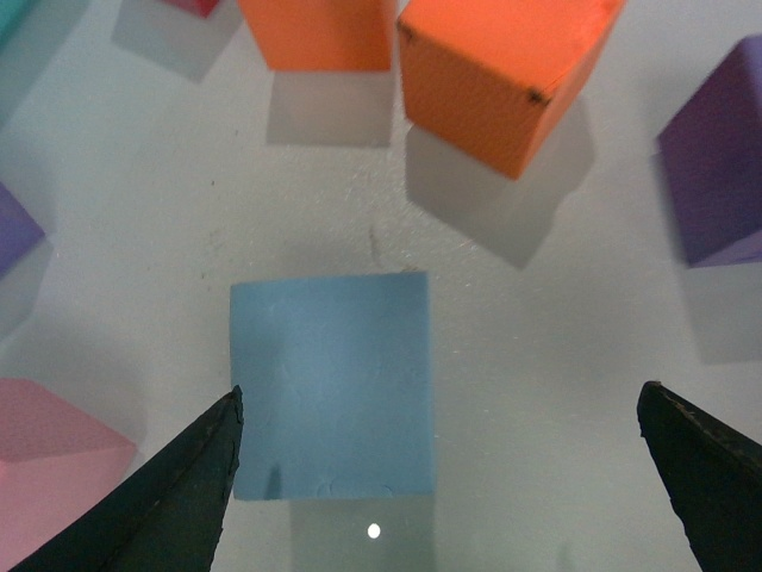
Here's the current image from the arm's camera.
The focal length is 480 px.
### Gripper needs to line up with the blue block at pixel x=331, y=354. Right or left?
left

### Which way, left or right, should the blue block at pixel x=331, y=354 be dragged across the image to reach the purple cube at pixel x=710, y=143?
right

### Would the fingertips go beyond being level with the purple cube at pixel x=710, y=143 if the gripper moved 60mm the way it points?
No.

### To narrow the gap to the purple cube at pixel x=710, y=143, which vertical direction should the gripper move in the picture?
up

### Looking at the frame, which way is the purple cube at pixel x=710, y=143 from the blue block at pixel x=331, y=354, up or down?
up

